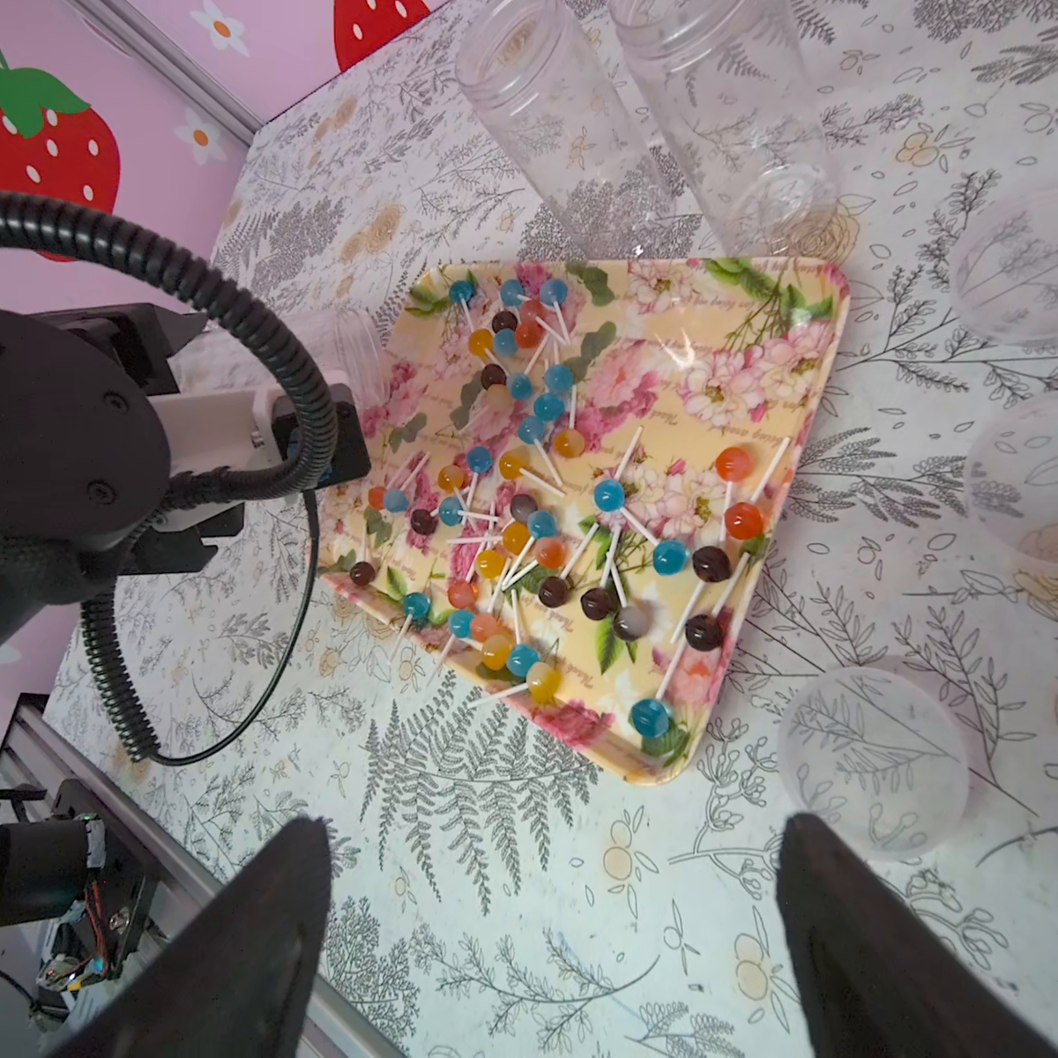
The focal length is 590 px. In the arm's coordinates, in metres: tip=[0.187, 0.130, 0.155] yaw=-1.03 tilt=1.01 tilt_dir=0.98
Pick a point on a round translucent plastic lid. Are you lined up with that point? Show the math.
Round translucent plastic lid: at (872, 747)
Where the gripper would land if lowered straight down: (786, 827)
Gap right in the picture ≈ 0.032 m
Gap up in the picture ≈ 0.024 m
Picture right, in the arm's axes = (cos(yaw), sin(yaw)) = (cos(-1.03), sin(-1.03)) = (0.515, -0.857)
Picture up, in the arm's axes = (-sin(yaw), cos(yaw)) = (0.857, 0.515)
Move = gap right * picture right + gap up * picture up = 0.032 * (0.515, -0.857) + 0.024 * (0.857, 0.515) = (0.037, -0.015) m
Target = tip + move = (0.187, 0.130) + (0.037, -0.015) = (0.224, 0.115) m
Distance to move = sqrt(0.037^2 + (-0.015)^2) = 0.040 m
Lined up (within 0.02 m)? 0.040 >= 0.02, so no
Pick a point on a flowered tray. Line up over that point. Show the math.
Flowered tray: at (696, 354)
Where the gripper would land if lowered straight down: (786, 827)
Gap right in the picture ≈ -0.013 m
Gap up in the picture ≈ 0.191 m
Picture right, in the arm's axes = (cos(yaw), sin(yaw)) = (cos(-1.03), sin(-1.03)) = (0.515, -0.857)
Picture up, in the arm's axes = (-sin(yaw), cos(yaw)) = (0.857, 0.515)
Move = gap right * picture right + gap up * picture up = -0.013 * (0.515, -0.857) + 0.191 * (0.857, 0.515) = (0.157, 0.110) m
Target = tip + move = (0.187, 0.130) + (0.157, 0.110) = (0.344, 0.240) m
Distance to move = sqrt(0.157^2 + 0.110^2) = 0.192 m
Lined up to begin with (within 0.02 m)? 0.192 >= 0.02, so no
